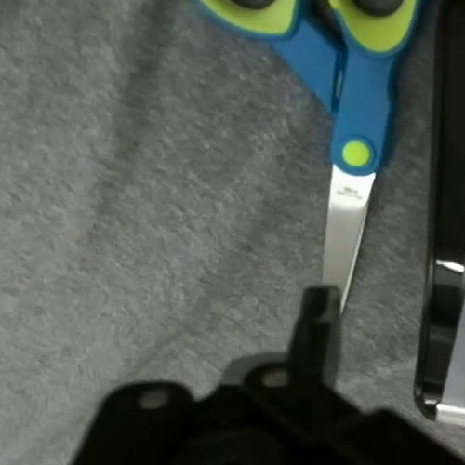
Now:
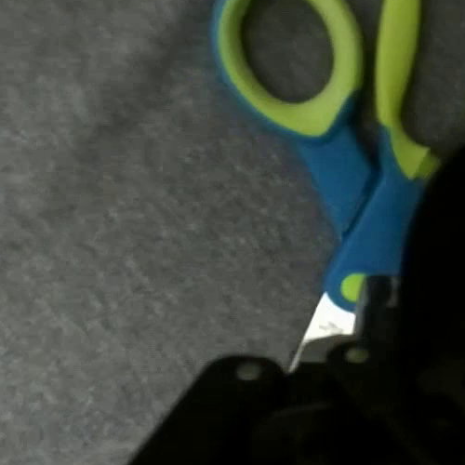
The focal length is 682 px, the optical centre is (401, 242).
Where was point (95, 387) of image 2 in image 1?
[200, 277]
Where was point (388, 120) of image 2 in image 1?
[338, 2]
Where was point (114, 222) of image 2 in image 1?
[169, 146]
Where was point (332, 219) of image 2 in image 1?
[322, 99]
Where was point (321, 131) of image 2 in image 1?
[286, 27]
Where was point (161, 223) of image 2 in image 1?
[202, 138]
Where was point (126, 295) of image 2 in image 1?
[197, 201]
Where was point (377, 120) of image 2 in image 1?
[330, 5]
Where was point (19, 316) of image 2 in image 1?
[131, 234]
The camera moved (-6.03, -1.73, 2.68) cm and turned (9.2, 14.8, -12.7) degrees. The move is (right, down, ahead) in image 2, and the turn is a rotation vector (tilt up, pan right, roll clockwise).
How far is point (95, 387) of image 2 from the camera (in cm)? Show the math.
In image 1: (200, 277)
Lens distortion: small
With the camera's turn undone = (200, 277) rotated by (-9.2, -14.8, 12.7) degrees = (-33, 326)
Disparity in x = -33 − 95 = -128 px
Pixels from centre = -33 − 401 = -434 px
Depth = (focal length × move right − pixels from centre × move ahead) ÷ disparity = (682 × (-6.03) − (-434) × 2.68) ÷ (-128) = (-4112.46 − (-1163.12)) ÷ (-128) = -2949.34 ÷ (-128) = 23.0 cm
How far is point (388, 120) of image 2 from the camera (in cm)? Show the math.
In image 1: (338, 2)
Lens distortion: small
With the camera's turn undone = (338, 2) rotated by (-9.2, -14.8, 12.7) degrees = (204, 83)
Disparity in x = 204 − 388 = -184 px
Pixels from centre = 204 − 401 = -197 px
Depth = (focal length × move right − pixels from centre × move ahead) ÷ disparity = (682 × (-6.03) − (-197) × 2.68) ÷ (-184) = (-4112.46 − (-527.96)) ÷ (-184) = -3584.5 ÷ (-184) = 19.5 cm
